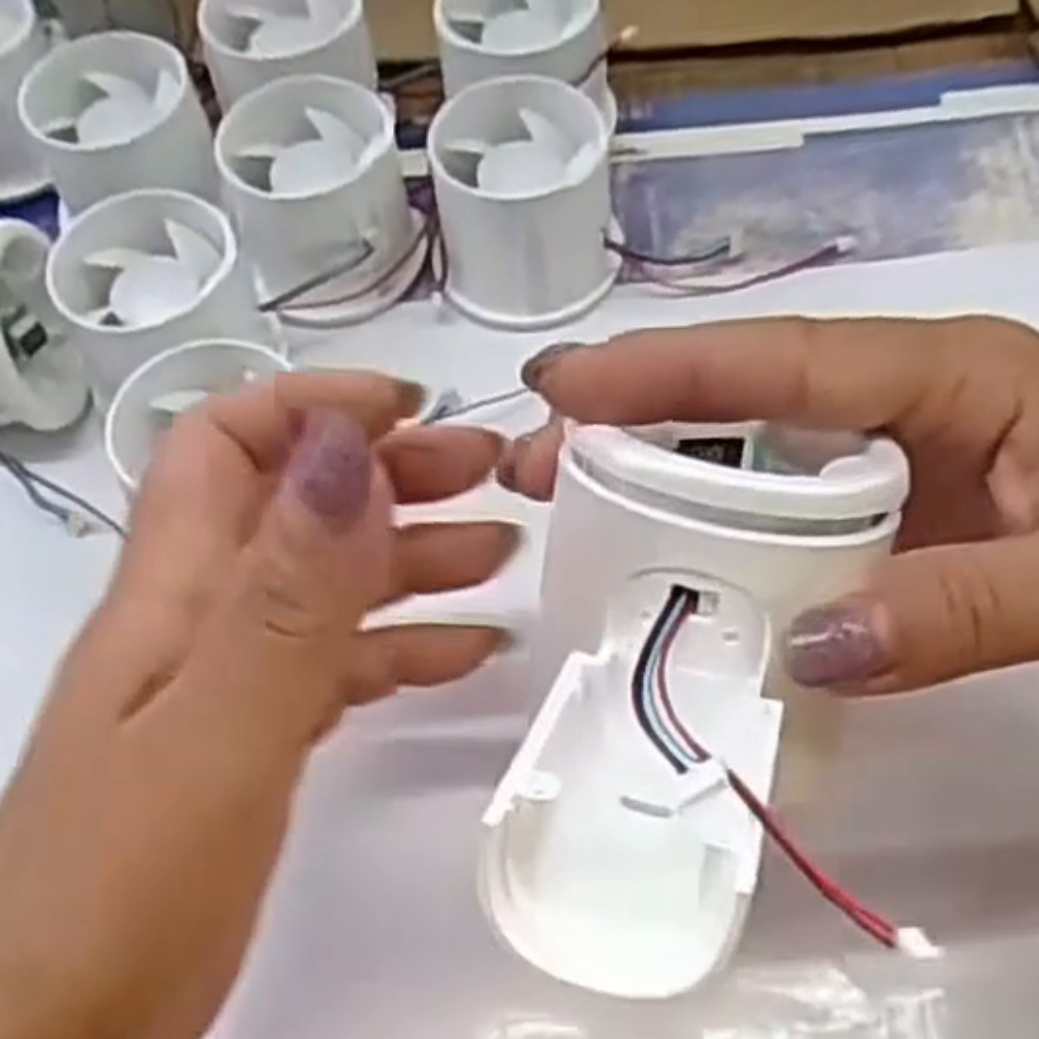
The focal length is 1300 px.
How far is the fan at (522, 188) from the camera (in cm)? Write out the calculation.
Endpoints: (522, 76), (522, 329)
Physical size: about 7.6 cm
Size in the image = 329 - 76 = 253 px
Depth = focal length * physical size / size in the image = 1300 * 7.6 / 253 = 39.1 cm
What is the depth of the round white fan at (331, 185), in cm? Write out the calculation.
Endpoints: (318, 75), (318, 326)
Physical size: about 7.6 cm
Size in the image = 326 - 75 = 251 px
Depth = focal length * physical size / size in the image = 1300 * 7.6 / 251 = 39.4 cm
